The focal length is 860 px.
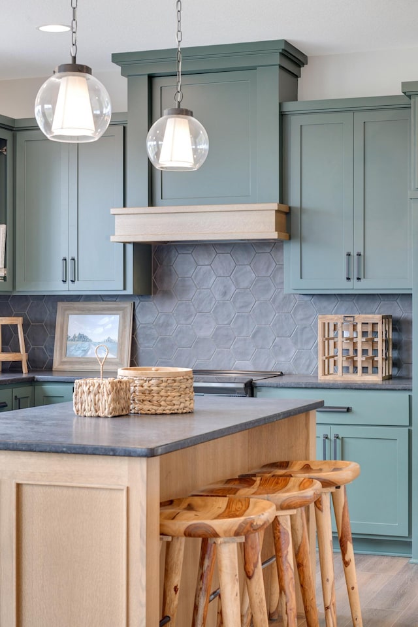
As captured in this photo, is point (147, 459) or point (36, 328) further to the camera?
point (36, 328)

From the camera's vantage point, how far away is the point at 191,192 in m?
4.93

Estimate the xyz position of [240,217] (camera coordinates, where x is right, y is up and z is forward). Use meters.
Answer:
(0.18, 0.53, 4.76)

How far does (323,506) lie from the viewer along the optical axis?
3.07 meters

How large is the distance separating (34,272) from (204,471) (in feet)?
8.66

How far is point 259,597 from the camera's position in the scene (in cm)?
250

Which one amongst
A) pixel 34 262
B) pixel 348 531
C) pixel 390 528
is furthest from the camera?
pixel 34 262

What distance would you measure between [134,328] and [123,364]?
24cm

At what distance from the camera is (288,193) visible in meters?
4.87

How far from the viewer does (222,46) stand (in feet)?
15.8

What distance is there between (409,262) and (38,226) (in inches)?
89.3

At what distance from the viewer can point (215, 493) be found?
277cm

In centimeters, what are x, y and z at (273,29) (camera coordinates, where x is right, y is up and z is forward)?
(34, 150, 454)

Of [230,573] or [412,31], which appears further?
[412,31]

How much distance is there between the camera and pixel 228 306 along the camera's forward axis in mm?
5250

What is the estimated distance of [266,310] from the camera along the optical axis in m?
5.17

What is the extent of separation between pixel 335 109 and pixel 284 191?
0.53m

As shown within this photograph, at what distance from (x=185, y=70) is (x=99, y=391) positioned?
2667 mm

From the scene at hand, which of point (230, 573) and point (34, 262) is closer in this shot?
point (230, 573)

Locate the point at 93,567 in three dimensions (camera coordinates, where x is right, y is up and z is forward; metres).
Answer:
(-0.31, -0.67, 2.26)

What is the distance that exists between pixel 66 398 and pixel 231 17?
231cm

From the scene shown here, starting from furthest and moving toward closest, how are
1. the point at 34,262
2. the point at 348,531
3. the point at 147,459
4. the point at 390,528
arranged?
the point at 34,262 > the point at 390,528 > the point at 348,531 > the point at 147,459

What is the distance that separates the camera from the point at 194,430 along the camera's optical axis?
2.52 m
